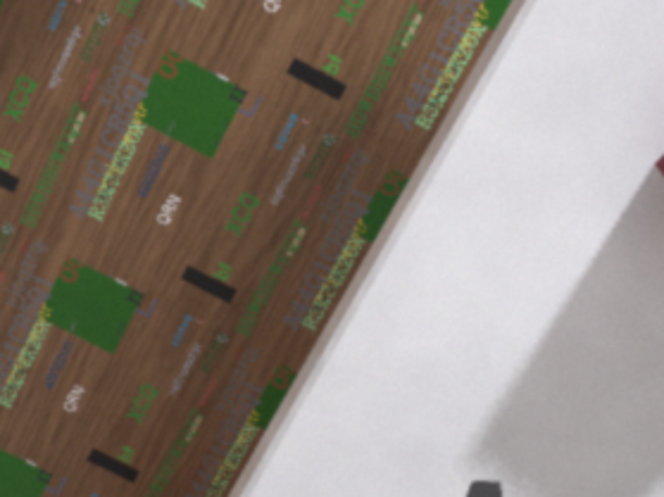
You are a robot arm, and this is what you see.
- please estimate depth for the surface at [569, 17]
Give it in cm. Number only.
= 22.9
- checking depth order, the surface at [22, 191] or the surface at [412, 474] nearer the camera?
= surface at [412, 474]
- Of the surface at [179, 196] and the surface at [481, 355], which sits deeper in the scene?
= surface at [179, 196]
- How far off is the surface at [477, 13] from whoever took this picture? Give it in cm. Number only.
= 92.2
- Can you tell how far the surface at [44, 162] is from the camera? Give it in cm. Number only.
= 102.3
